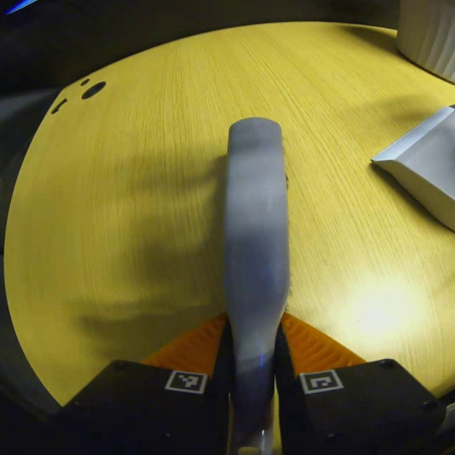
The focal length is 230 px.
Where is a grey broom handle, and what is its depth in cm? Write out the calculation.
Location: (256, 235)
Opposite edges: (225, 292), (288, 292)
Span in pixels = 288 - 225 = 63 px
Real span ≈ 3.5 cm
Depth = focal length * real span / span in pixels = 230 * 3.5 / 63 = 12.8 cm
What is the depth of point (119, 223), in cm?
18.8
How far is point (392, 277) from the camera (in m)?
0.153
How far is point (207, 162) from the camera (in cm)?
20.3
